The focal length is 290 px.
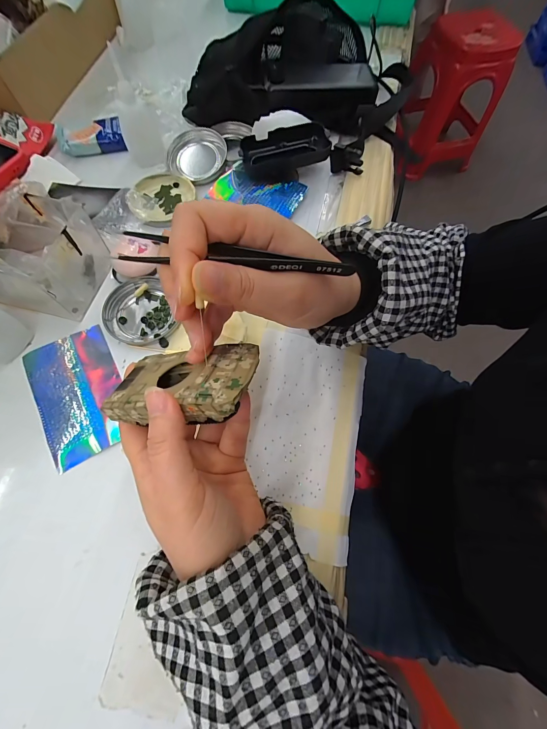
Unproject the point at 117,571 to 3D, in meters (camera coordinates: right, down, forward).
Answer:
(-0.122, 0.163, 0.231)

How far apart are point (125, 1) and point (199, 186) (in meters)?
0.379

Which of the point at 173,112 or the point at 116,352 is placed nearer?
the point at 116,352

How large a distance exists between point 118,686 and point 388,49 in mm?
914

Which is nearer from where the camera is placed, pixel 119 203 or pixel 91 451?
pixel 91 451

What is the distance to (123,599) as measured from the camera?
22.4cm

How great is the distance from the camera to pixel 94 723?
197mm

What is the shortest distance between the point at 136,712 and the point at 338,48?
81.8 cm

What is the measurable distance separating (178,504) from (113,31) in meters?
0.763

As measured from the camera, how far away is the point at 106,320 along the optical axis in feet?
0.998

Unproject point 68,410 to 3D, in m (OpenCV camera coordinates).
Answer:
(-0.188, 0.042, 0.271)

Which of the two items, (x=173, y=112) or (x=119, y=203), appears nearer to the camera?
(x=119, y=203)

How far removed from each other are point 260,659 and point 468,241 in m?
0.363

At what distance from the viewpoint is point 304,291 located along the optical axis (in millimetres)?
161

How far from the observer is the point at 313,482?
0.833ft

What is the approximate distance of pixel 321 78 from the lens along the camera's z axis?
39.8 cm

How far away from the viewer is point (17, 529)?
23.6cm

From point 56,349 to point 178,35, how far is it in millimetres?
849

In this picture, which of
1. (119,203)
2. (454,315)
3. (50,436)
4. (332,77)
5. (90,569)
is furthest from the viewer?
(332,77)

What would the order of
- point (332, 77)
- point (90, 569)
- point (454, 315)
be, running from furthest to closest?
1. point (332, 77)
2. point (454, 315)
3. point (90, 569)

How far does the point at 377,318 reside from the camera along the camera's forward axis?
0.214 meters

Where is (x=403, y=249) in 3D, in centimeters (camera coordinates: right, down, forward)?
(9.5, -8.5, 21.7)

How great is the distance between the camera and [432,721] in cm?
52.8
